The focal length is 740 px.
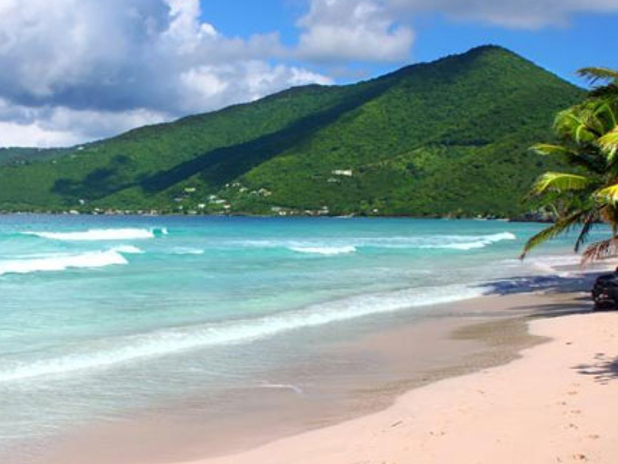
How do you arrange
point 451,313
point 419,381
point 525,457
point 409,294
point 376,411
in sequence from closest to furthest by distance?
point 525,457 < point 376,411 < point 419,381 < point 451,313 < point 409,294

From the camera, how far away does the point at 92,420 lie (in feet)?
26.2

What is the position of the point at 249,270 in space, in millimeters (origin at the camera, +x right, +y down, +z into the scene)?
(-2436, 1569, 30078)

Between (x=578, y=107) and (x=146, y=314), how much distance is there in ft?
41.3

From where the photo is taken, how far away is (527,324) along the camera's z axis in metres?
15.8

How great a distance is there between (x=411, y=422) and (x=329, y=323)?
816 centimetres

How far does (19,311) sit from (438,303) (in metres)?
10.6

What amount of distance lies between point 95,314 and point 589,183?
469 inches

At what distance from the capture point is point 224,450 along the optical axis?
698 centimetres

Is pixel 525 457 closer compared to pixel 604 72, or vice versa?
pixel 525 457

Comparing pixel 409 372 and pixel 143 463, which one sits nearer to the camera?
pixel 143 463

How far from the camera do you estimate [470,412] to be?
7.93m

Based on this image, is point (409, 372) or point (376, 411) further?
point (409, 372)

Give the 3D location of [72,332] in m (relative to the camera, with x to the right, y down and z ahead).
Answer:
(-4.63, 1.97, 13.98)

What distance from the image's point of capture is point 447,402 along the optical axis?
860cm

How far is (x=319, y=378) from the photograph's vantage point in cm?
1045

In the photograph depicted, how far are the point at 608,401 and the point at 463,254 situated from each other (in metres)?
34.0

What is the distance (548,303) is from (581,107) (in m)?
5.16

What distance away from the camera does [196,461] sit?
6577mm

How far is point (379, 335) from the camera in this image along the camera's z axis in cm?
1441

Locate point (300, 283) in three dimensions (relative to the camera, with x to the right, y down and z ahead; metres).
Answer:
(-0.32, 1.73, 24.94)

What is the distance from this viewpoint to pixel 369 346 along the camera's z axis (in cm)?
1314

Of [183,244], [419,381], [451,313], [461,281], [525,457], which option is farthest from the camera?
[183,244]
